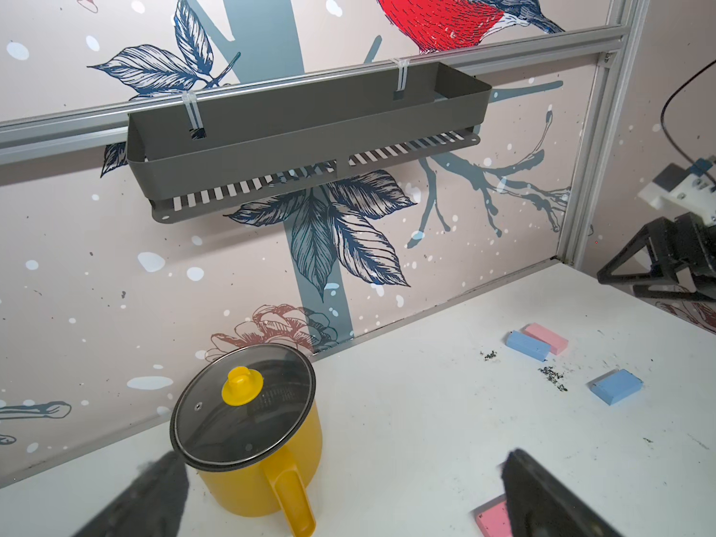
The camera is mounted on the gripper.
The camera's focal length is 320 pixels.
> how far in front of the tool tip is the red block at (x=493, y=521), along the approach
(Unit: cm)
It's 13.7 cm.
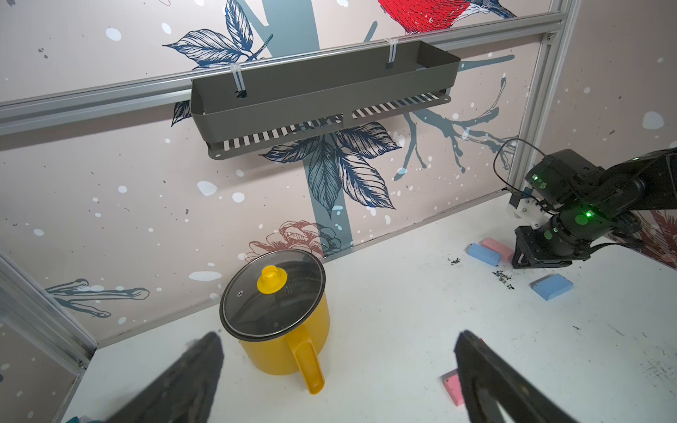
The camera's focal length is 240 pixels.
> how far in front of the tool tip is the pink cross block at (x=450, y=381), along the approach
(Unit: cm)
It's 14.1 cm.
